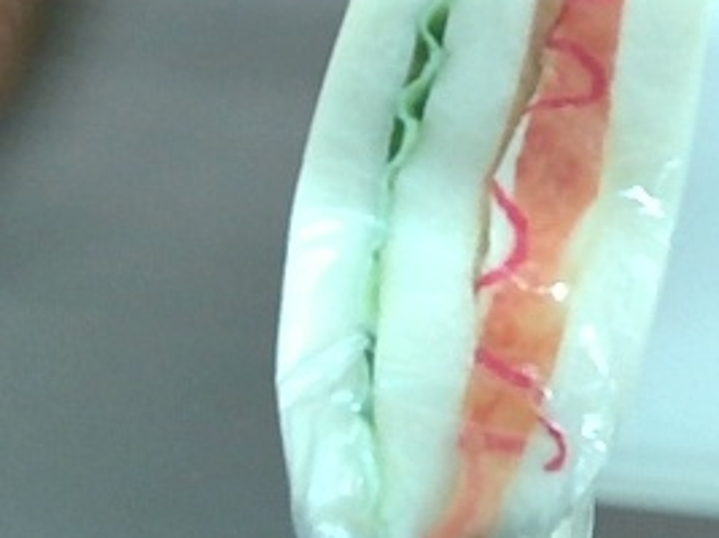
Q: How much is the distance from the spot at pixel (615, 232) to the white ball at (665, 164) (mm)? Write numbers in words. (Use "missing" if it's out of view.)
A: missing
Q: How far does the spot at pixel (615, 6) lie from the point of view of this shot (mm)? Write numbers in words.
A: one hundred thirty-two millimetres
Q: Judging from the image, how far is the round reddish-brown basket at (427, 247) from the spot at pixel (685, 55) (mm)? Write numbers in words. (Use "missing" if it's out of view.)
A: missing
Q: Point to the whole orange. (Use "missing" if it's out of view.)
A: missing
Q: When you look at this picture and think about how far things are from the camera, which would you say is nearer, the spot at pixel (564, 332) or the spot at pixel (84, 512)?
A: the spot at pixel (564, 332)
Q: What's the spatial distance between the spot at pixel (426, 485) and the sandwich at (488, 246) (mm)? Write numbers in words. (Use "missing" if it's out of view.)
A: twenty-nine millimetres
